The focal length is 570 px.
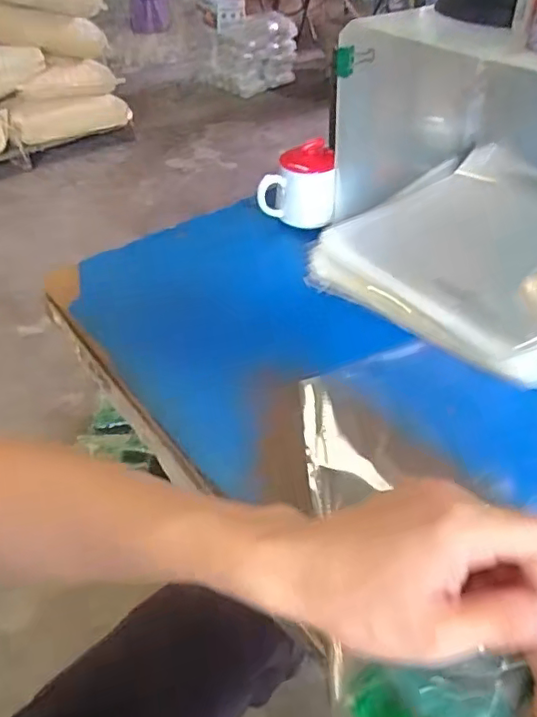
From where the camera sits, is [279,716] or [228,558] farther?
[279,716]

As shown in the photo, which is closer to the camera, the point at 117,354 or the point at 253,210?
the point at 117,354

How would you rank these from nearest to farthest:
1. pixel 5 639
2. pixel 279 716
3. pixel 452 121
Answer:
1. pixel 452 121
2. pixel 279 716
3. pixel 5 639

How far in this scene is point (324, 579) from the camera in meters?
0.274

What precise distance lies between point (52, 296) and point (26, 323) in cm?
134.2

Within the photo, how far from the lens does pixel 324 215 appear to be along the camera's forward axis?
0.781 metres

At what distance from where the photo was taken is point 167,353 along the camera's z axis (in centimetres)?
66.5

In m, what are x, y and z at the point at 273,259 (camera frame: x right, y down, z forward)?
(0.007, -0.135, 0.751)

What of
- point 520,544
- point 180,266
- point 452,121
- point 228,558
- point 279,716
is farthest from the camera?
point 279,716

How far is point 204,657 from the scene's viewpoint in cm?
49.6

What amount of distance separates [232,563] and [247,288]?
465mm

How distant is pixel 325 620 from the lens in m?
0.273

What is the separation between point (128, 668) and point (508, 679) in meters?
0.321

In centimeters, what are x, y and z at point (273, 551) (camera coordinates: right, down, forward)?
(0.3, 9.3, 28.9)

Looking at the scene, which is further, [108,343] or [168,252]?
[168,252]

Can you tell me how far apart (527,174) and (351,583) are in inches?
28.84

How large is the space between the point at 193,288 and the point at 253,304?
0.284 feet

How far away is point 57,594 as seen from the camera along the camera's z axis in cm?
122.4

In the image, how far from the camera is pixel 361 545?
10.76 inches

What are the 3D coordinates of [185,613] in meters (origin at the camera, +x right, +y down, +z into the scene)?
(-0.069, 0.215, 0.514)

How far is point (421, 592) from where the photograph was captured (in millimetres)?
254

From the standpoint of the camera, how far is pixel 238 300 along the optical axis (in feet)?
2.317

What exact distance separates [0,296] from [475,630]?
6.934ft
